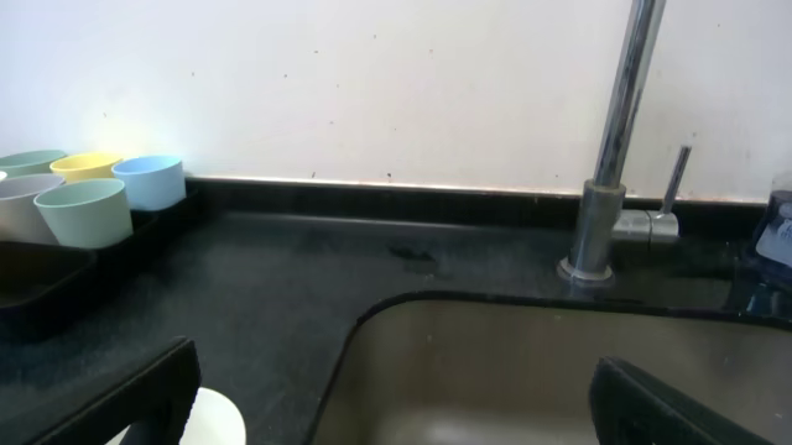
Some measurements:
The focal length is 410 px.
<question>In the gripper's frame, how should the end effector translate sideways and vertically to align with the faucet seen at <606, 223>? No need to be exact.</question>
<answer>8 inches to the right, 4 inches down</answer>
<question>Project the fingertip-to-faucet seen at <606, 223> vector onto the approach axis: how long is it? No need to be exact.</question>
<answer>About 11 inches</answer>
